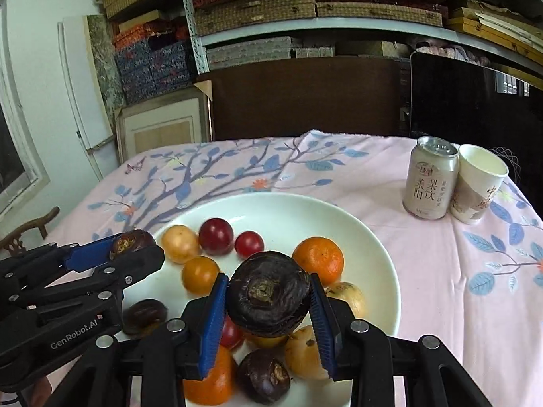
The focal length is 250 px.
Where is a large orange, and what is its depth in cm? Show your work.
Location: (317, 254)
Opposite edges: (302, 241), (341, 274)
Size in the image = √((341 − 302)² + (274 − 241)²) = 51 px
Physical size ≈ 4.3 cm
Depth = focal length × physical size ÷ size in the image = 250 × 4.3 ÷ 51 = 21.1 cm
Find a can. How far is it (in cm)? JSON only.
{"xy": [432, 175], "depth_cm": 22.8}
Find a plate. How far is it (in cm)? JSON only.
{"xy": [283, 218], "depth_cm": 27.6}
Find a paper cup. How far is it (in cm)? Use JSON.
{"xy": [471, 204], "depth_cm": 22.1}
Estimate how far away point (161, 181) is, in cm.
41.9
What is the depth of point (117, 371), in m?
0.053
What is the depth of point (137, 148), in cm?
118.2
